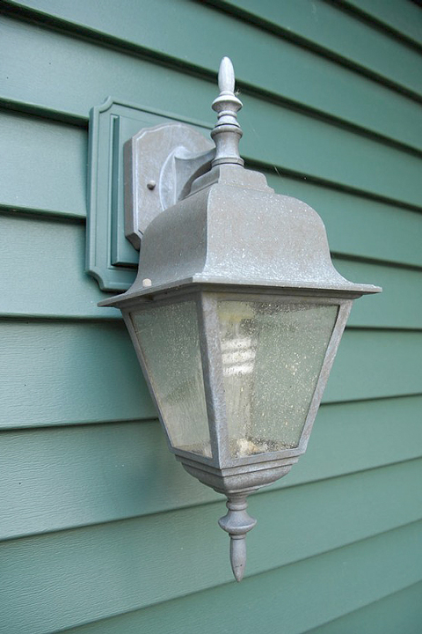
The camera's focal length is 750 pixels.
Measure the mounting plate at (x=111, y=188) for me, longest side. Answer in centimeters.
From one end to the other, the mounting plate at (x=111, y=188) is roughly 17.2 centimeters.
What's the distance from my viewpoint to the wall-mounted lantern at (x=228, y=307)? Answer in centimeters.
Relative to the camera, the wall-mounted lantern at (x=228, y=307) sits at a depth of 54.0 centimeters.
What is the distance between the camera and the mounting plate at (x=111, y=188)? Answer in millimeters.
Measured from the camera, the mounting plate at (x=111, y=188) is 699 millimeters away.
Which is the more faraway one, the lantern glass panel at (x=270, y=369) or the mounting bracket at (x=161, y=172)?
Of the lantern glass panel at (x=270, y=369) and the mounting bracket at (x=161, y=172), the one with the larger depth is the mounting bracket.
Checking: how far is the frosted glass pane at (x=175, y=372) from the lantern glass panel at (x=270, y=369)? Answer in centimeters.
The distance separating the frosted glass pane at (x=175, y=372) and the lantern glass panel at (x=270, y=369) is roughly 7.4 centimeters.
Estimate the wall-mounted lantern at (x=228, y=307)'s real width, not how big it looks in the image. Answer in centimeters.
The wall-mounted lantern at (x=228, y=307) has a width of 21.1 centimeters.
